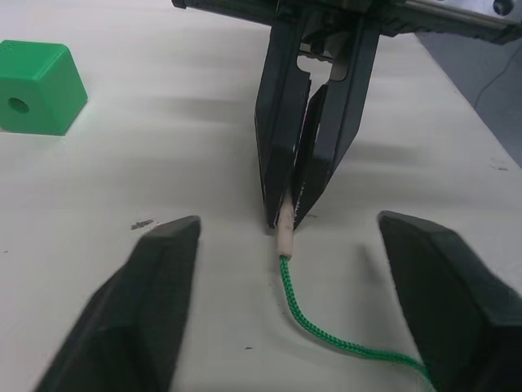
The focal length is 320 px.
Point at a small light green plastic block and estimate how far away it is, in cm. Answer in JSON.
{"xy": [42, 91], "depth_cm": 13.2}
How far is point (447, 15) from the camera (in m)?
0.098
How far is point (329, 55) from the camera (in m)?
0.131
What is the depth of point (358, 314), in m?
0.098
